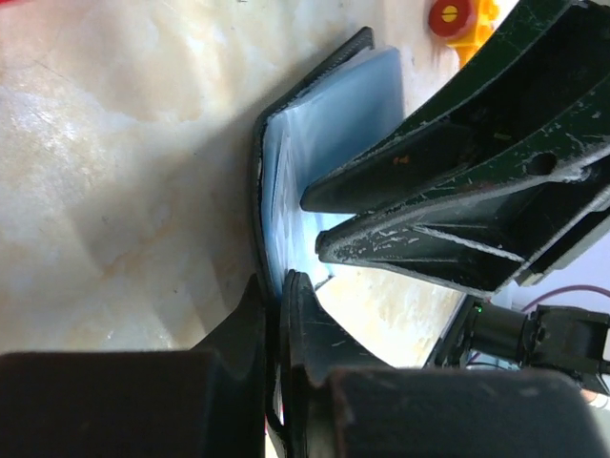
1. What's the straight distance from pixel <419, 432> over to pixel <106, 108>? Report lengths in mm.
about 113mm
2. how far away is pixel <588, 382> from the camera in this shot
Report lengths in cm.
about 42.0cm
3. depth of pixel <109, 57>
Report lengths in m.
about 0.109m
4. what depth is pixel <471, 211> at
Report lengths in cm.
about 15.9cm
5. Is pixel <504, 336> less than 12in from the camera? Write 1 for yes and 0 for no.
0
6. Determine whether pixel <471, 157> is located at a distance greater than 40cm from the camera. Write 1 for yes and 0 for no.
0
